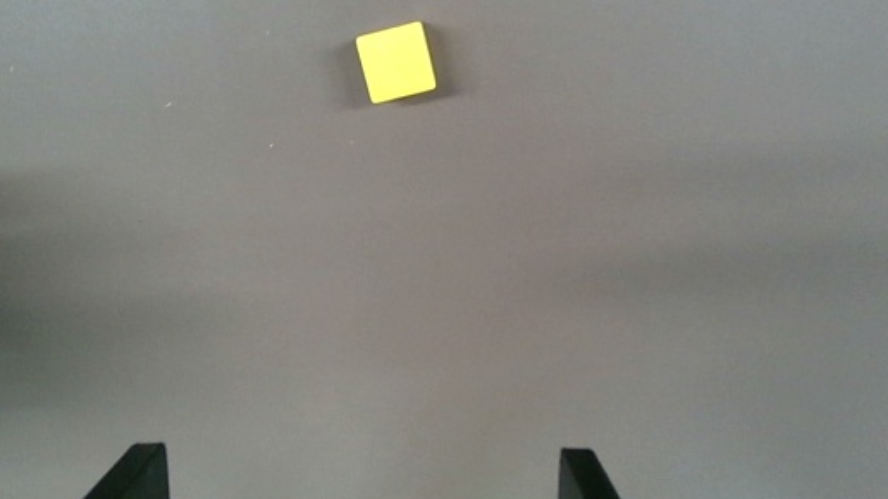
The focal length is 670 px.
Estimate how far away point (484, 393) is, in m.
0.620
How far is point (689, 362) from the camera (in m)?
0.605
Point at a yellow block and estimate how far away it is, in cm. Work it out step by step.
Position in the image: (396, 61)
Endpoints: (388, 30), (404, 95)
Apparent size = sqrt((404 - 388)^2 + (95 - 30)^2) = 67 px
Actual size ≈ 4.8 cm
Distance = focal length * actual size / apparent size = 670 * 4.8 / 67 = 48.0 cm
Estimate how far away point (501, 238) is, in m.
0.575
